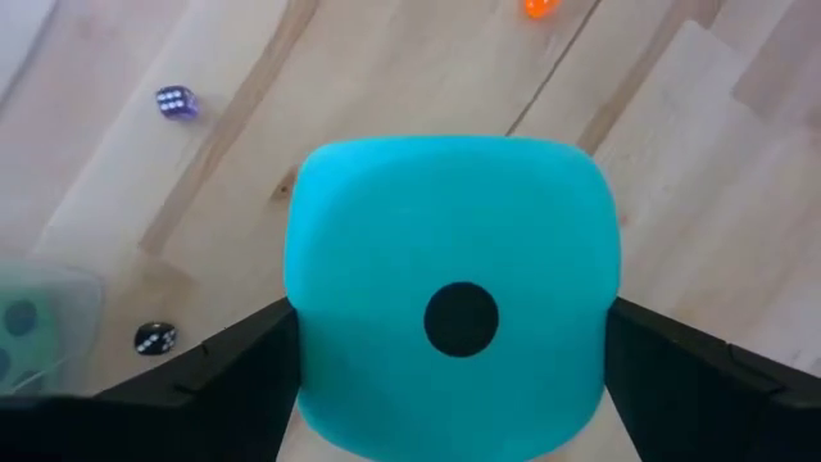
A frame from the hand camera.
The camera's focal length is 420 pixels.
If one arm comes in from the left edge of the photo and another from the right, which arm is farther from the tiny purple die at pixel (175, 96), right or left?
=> right
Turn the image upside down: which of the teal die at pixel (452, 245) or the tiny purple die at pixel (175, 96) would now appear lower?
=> the tiny purple die
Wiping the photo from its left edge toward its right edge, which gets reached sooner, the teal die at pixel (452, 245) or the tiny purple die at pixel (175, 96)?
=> the tiny purple die
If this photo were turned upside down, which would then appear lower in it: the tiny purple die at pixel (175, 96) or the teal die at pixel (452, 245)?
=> the tiny purple die
